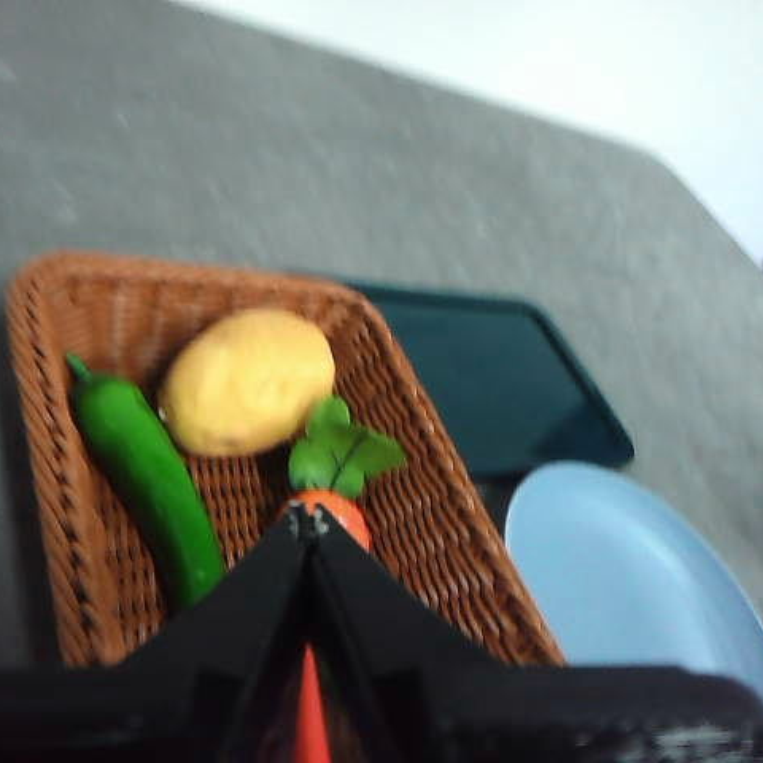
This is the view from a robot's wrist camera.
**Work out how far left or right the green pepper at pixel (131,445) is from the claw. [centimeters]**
The lateral offset of the green pepper at pixel (131,445) from the gripper fingertips is 7.2 cm left.

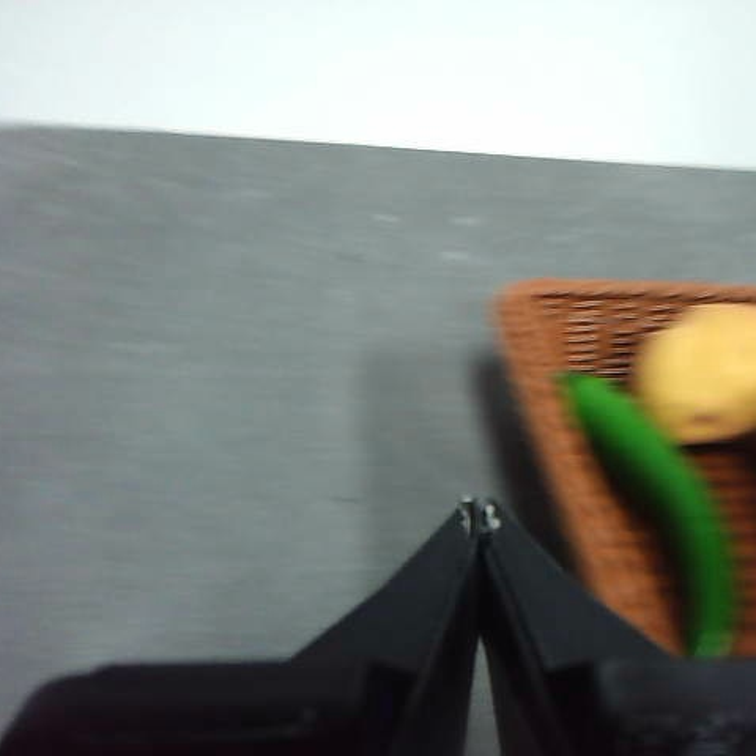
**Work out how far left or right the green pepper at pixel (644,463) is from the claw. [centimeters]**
The lateral offset of the green pepper at pixel (644,463) from the gripper fingertips is 6.6 cm right.

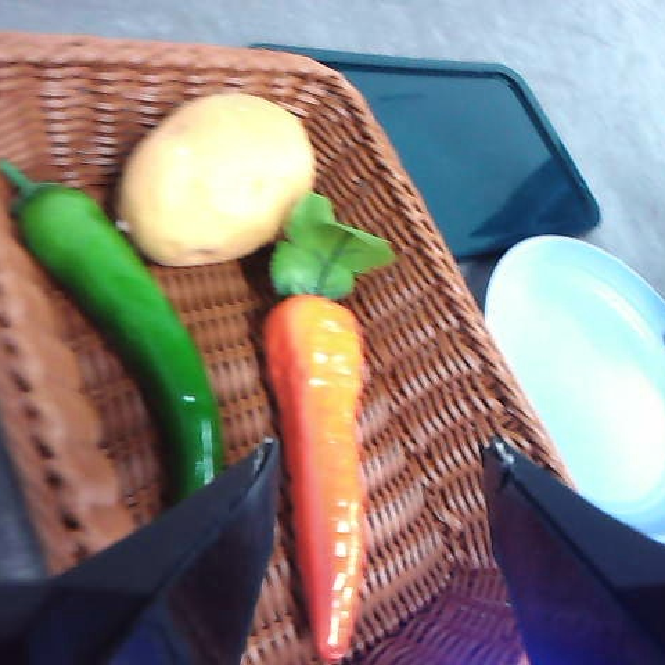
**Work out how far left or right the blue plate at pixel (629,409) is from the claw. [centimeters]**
The lateral offset of the blue plate at pixel (629,409) from the gripper fingertips is 16.6 cm right.

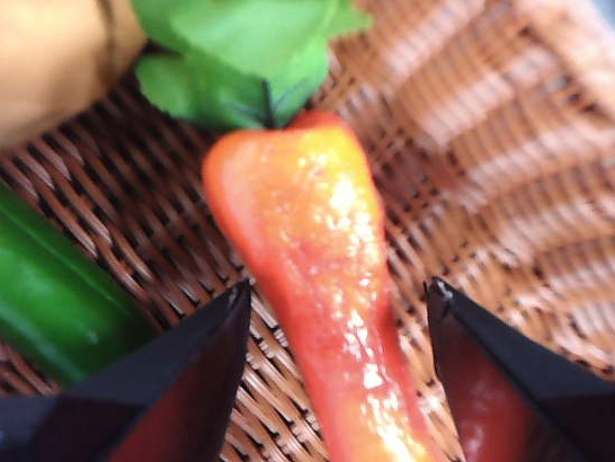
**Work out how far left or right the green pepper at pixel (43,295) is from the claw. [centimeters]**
The lateral offset of the green pepper at pixel (43,295) from the gripper fingertips is 6.9 cm left.

